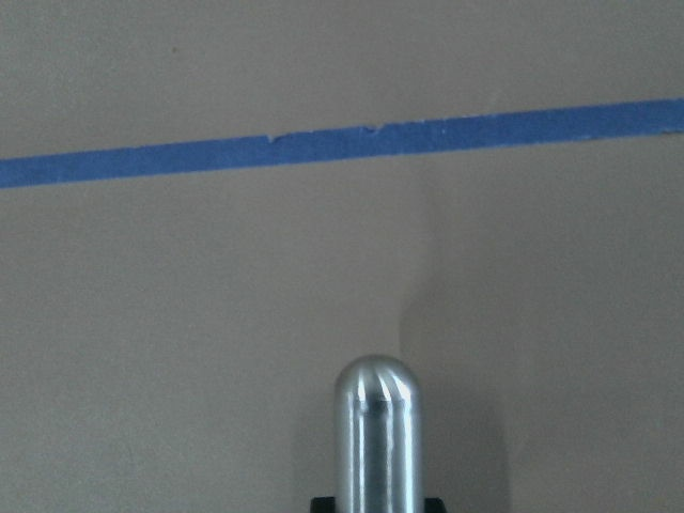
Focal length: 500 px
Identify whichever of point (x=667, y=352) and point (x=71, y=416) lies farther from the camera.
point (x=71, y=416)
Need depth of point (x=529, y=53) from the camera. No need to be exact.
roughly 148 millimetres
What's the camera's distance to point (x=444, y=369)? No need to be exact.
roughly 163 millimetres
Point (x=325, y=217) — depth? No need to be exact.
roughly 161 millimetres
Find the depth of point (x=162, y=251). No need to be exact.
roughly 169 millimetres
Find the distance between point (x=537, y=112) and the camera. No need to be exact.
roughly 150 millimetres
